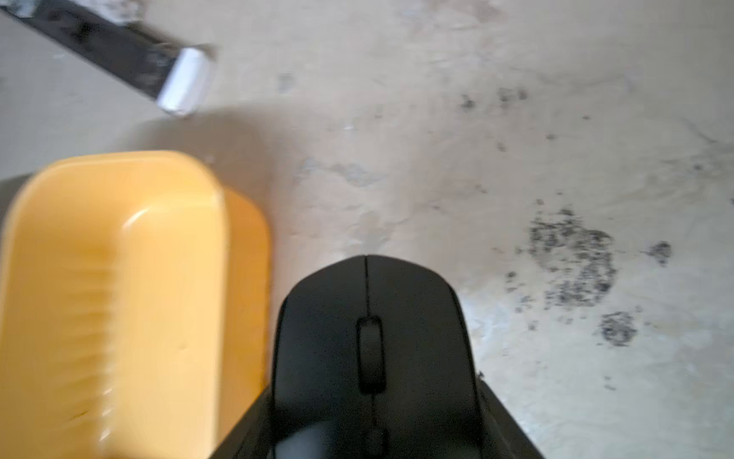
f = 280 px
Prompt: Nearer to camera: the surface at <696, 403>, or the surface at <100, 316>?
Response: surface at <696, 403>

Prompt: Nearer to camera: the surface at <368, 295>, or the surface at <593, 239>?
Response: surface at <368, 295>

Prompt: What is the Euclidean distance between the surface at <100, 316> and the surface at <368, 295>, in inches?
Response: 10.4

Prompt: From where this photo was taken, how far away is the surface at <31, 396>, in inches?
Response: 7.9

Prompt: What depth would a depth sensor at the camera report for the surface at <676, 8>, in inches?
Response: 7.1

Prompt: From the camera, how far is the surface at <499, 300>, in inches?
Response: 7.2

